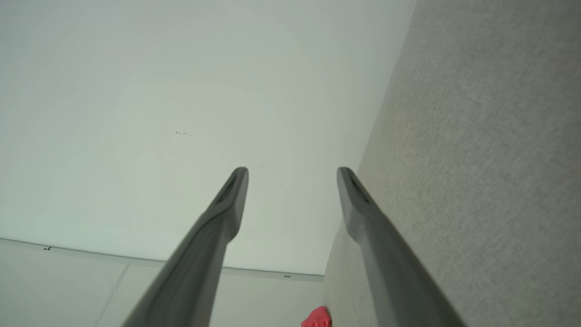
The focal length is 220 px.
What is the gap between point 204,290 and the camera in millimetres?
62

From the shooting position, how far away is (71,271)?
93.4cm

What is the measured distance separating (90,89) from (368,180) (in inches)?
31.64

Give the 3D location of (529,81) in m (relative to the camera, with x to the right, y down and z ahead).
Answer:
(0.156, -0.051, 0.136)

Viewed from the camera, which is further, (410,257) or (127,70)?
(127,70)

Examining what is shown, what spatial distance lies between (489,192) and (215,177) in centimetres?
74.9

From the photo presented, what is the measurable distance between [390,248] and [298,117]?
0.58 metres

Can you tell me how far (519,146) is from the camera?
139 millimetres

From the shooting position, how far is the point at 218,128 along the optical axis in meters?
0.67

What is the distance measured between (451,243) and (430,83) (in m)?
0.17

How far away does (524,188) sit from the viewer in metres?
0.13

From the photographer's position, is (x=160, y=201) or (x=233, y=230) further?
(x=160, y=201)

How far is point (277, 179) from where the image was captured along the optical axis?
2.513ft

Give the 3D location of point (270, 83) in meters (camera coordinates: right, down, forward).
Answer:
(-0.052, -0.203, 0.585)

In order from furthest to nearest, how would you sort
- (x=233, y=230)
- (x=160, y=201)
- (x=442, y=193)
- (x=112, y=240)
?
(x=112, y=240) → (x=160, y=201) → (x=442, y=193) → (x=233, y=230)

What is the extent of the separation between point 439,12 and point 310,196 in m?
0.64

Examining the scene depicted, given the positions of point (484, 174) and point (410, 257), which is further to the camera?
point (484, 174)

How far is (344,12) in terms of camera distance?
484 millimetres

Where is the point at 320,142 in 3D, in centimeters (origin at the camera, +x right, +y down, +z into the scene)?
(9.3, -5.4, 67.2)

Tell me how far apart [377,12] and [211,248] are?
0.58 m

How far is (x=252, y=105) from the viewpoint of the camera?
0.62 metres

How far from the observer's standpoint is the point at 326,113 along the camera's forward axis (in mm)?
617

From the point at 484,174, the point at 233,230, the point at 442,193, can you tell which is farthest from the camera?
the point at 442,193
